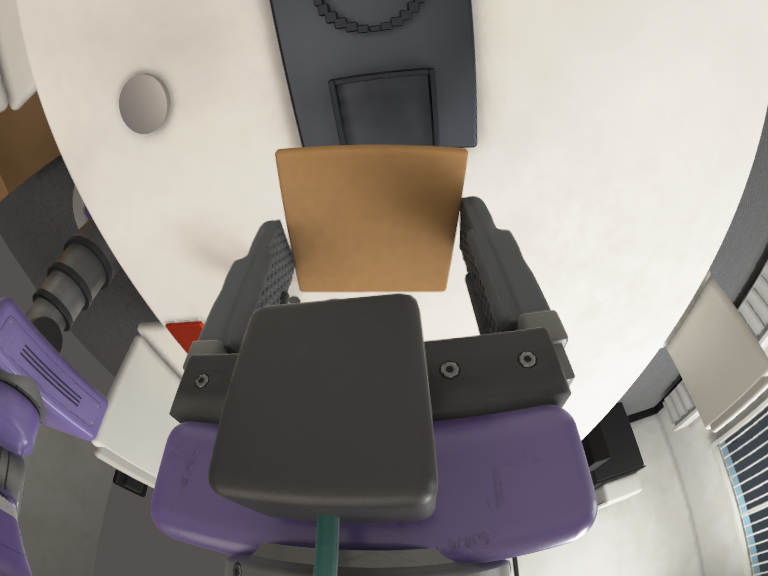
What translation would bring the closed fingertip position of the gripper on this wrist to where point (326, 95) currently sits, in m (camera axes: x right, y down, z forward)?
(-0.042, -0.134, 0.086)

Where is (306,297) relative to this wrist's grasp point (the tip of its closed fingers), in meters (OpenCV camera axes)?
(-0.097, 0.040, 0.275)

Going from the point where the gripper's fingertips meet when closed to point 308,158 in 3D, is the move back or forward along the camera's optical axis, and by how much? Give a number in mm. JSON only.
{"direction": "back", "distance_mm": 31}

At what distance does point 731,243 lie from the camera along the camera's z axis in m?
1.214

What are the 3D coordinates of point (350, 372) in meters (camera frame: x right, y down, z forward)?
(-0.005, 0.012, 0.046)

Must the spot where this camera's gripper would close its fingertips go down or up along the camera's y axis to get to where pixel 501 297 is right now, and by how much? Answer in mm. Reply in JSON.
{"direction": "down", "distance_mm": 30}

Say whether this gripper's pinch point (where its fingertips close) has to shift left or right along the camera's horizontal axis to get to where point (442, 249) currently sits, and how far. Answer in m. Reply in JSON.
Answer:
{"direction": "right", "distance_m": 0.034}

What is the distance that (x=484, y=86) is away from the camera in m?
0.252

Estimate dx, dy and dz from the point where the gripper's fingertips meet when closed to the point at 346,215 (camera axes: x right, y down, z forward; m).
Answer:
(-0.011, -0.005, -0.012)

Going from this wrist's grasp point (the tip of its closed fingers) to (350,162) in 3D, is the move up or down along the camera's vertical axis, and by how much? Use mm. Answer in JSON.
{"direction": "up", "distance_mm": 24}

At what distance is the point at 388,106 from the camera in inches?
9.86

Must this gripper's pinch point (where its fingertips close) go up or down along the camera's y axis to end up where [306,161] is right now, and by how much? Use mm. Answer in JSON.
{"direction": "up", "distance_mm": 25}

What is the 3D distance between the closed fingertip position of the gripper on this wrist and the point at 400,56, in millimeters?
172

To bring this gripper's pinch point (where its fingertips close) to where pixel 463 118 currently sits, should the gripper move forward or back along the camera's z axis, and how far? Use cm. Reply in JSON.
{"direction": "forward", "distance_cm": 10.1}

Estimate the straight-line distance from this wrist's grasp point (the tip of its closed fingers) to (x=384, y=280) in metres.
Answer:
0.028

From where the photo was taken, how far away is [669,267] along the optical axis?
39.8 centimetres

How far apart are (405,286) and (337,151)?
7.9 cm

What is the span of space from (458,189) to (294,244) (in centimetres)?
8.0

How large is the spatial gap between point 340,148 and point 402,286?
0.260ft

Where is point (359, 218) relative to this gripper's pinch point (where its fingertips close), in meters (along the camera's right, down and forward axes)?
(-0.005, -0.004, -0.011)
